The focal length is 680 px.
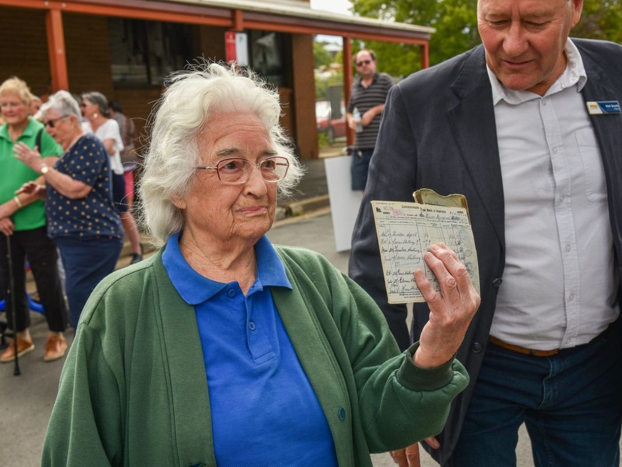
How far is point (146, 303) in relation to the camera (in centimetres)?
178

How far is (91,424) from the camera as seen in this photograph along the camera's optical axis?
5.35ft

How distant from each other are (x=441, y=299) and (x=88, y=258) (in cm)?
361

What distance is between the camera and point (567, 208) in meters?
2.05

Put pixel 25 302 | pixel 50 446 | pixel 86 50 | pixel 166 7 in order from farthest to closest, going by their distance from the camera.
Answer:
pixel 86 50 > pixel 166 7 > pixel 25 302 > pixel 50 446

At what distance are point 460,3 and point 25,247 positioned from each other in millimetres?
22708

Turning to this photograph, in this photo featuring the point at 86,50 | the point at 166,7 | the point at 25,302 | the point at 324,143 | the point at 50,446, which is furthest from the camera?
the point at 324,143

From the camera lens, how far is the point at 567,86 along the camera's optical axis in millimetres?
2117

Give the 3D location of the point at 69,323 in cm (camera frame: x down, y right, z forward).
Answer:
(81, -219, 616)

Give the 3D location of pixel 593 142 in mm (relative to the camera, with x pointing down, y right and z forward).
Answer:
(-282, 875, 2094)

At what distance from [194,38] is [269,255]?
50.9ft

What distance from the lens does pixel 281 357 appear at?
6.01 feet

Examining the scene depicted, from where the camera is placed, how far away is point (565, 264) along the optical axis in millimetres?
2039

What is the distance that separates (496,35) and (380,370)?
104cm

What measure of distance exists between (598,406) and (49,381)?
13.1 feet

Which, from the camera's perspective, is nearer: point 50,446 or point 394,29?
point 50,446

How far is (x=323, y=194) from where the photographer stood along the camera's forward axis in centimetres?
1369

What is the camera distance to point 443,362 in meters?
1.71

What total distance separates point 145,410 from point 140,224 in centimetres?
80

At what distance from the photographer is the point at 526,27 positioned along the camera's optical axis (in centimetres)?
198

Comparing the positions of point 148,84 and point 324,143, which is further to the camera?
point 324,143

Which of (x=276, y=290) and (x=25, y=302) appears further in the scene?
(x=25, y=302)

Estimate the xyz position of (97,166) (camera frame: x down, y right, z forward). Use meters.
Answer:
(-0.46, -1.48, 4.70)
